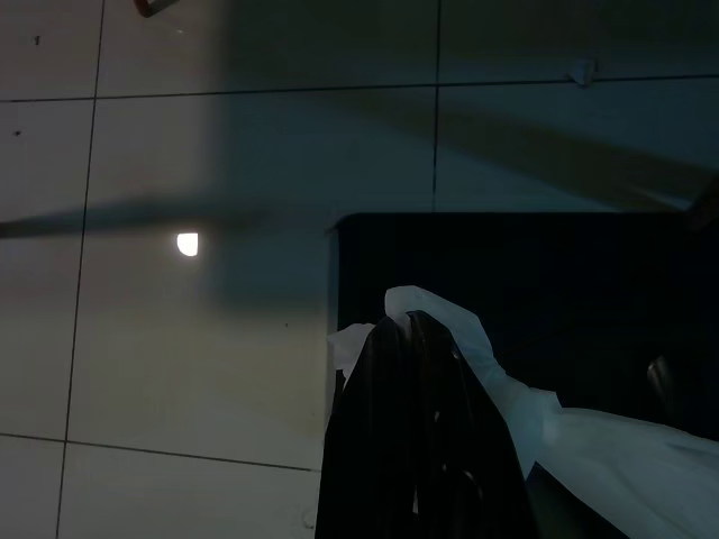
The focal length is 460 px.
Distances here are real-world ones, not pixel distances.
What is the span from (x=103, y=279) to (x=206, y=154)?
0.876ft

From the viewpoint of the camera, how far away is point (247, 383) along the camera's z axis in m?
0.677

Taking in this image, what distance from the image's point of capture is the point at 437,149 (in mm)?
668

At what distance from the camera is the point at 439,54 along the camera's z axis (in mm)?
683

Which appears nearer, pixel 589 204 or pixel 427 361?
pixel 427 361

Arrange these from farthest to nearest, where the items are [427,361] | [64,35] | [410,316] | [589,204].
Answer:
1. [64,35]
2. [589,204]
3. [410,316]
4. [427,361]

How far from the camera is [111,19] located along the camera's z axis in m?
0.771

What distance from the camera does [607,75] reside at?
63.7cm

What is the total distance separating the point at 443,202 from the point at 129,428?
60.1 centimetres

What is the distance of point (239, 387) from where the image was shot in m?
0.679

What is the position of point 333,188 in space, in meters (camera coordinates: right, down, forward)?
(-0.051, -0.123, 0.685)

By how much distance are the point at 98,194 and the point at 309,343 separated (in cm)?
44.7

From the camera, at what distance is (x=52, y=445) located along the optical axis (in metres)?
0.730

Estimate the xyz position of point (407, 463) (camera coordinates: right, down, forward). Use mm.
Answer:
(6, 30, 69)

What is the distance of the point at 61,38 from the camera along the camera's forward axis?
2.578 feet

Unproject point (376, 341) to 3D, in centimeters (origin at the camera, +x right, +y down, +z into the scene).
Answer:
(0.2, 1.5, 9.6)

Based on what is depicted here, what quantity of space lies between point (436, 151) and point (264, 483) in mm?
552

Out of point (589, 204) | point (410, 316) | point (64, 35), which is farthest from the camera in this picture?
point (64, 35)

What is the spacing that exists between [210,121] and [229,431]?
19.34 inches

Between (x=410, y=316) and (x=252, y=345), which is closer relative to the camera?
(x=410, y=316)

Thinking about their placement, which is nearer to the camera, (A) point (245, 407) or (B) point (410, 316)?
(B) point (410, 316)

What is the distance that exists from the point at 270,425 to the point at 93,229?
17.39 inches

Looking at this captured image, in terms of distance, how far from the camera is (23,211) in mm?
774
